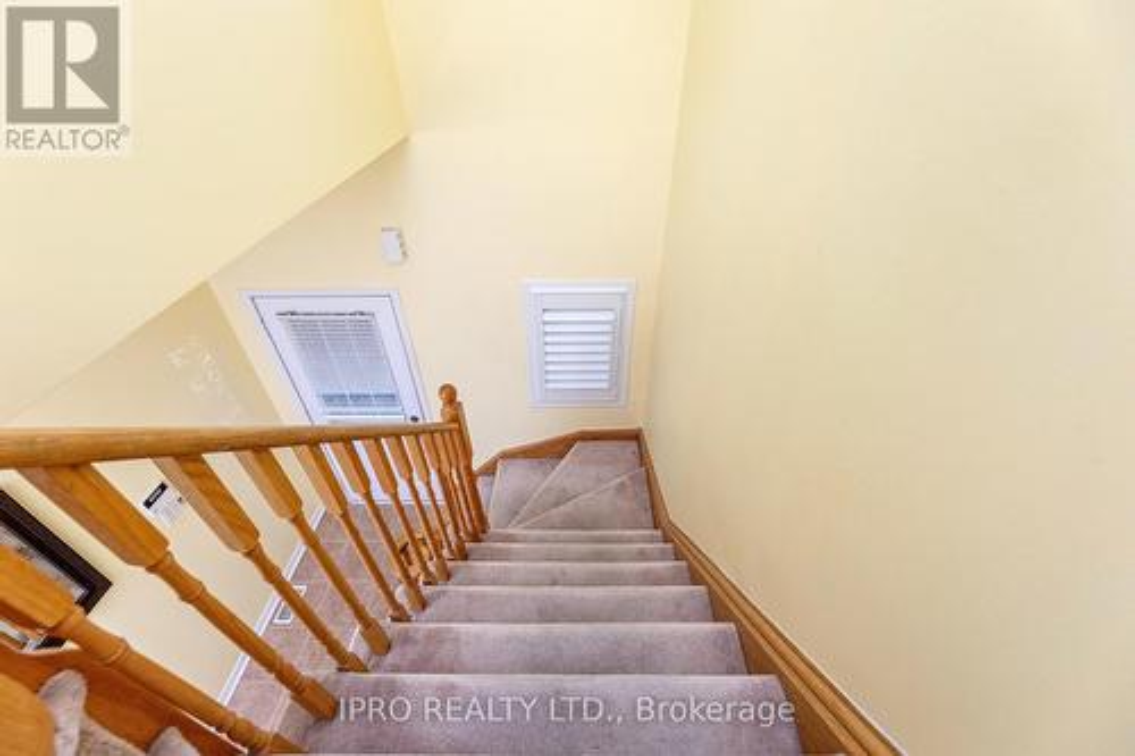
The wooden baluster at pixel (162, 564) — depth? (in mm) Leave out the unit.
966
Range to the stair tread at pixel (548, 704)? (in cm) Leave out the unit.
138.8
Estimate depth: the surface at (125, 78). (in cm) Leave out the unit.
135.7
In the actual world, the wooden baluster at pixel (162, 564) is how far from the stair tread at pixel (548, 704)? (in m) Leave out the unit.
0.830
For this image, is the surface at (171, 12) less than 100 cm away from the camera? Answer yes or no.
no
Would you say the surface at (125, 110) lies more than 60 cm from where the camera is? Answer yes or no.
yes
